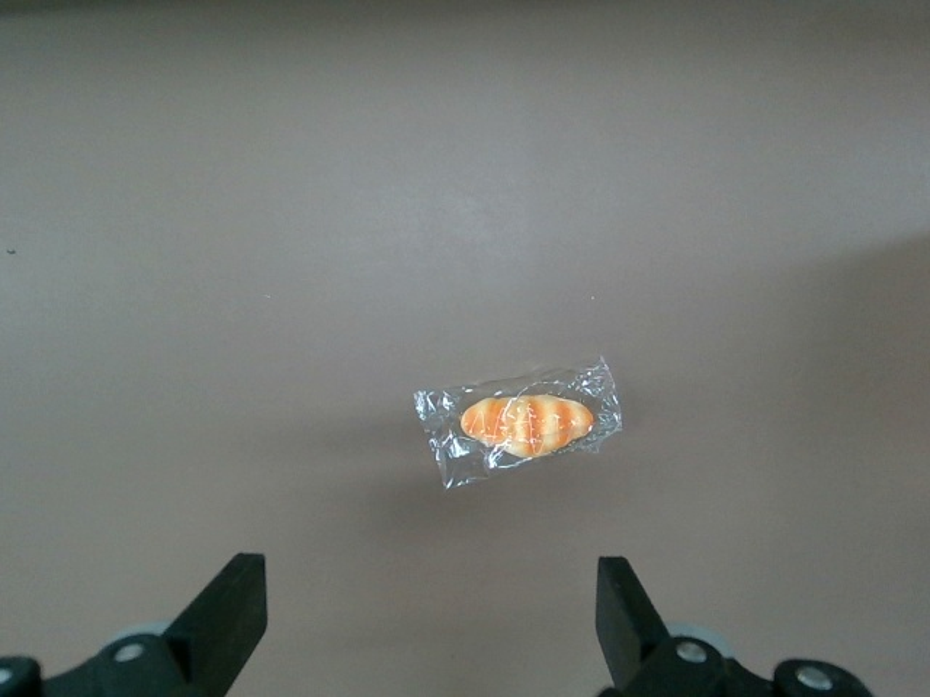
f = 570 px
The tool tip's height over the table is 42.7 cm.
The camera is 58.5 cm above the table.
